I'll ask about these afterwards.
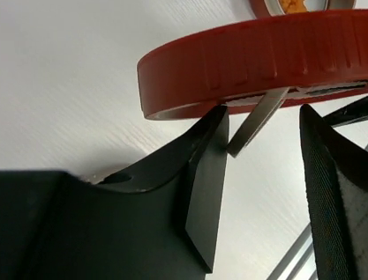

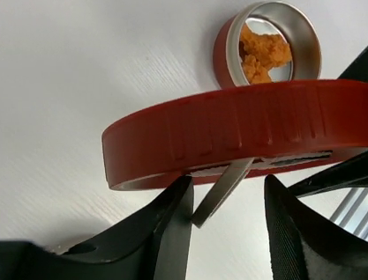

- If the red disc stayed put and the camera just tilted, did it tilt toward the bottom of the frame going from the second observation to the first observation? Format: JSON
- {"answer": "yes"}
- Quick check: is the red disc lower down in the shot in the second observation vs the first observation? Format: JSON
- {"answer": "yes"}
